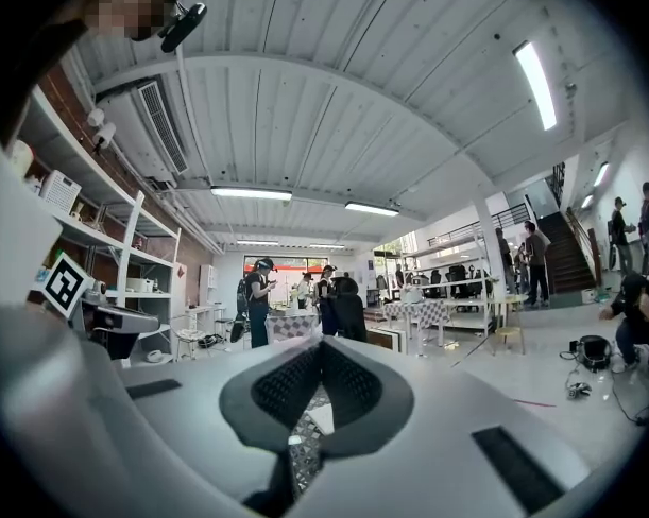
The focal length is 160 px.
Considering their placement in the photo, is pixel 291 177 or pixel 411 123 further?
pixel 291 177

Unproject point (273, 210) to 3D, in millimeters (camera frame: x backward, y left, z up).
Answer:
(-3440, 1152, 1093)

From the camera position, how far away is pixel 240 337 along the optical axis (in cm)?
179.2

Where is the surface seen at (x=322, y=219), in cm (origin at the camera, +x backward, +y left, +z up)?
(-400.7, 5.5, 101.9)

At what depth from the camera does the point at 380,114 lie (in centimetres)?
137.3

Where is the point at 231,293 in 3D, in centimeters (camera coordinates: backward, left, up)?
(-456.7, 293.9, -109.2)

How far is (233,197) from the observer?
280.1 cm

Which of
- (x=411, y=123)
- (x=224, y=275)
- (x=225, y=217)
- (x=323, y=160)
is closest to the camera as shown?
(x=411, y=123)

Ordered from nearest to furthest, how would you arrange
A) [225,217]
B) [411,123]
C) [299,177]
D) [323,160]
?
[411,123] → [323,160] → [299,177] → [225,217]

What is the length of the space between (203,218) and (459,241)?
231.30 inches

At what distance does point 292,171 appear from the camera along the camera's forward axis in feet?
7.58

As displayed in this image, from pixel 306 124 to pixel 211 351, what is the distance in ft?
12.32

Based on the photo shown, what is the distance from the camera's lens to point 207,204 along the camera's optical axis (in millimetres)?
2848

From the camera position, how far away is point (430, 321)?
6.947ft

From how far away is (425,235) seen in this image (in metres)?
5.22

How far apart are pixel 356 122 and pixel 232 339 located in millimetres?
3012

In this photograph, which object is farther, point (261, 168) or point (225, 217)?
point (225, 217)

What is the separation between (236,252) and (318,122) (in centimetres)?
455.4

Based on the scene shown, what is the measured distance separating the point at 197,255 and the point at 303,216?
3.16 metres

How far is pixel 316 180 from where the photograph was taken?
257.9cm

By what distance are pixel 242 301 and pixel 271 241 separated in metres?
2.98

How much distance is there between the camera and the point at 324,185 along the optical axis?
106.25 inches

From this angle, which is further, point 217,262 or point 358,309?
point 217,262
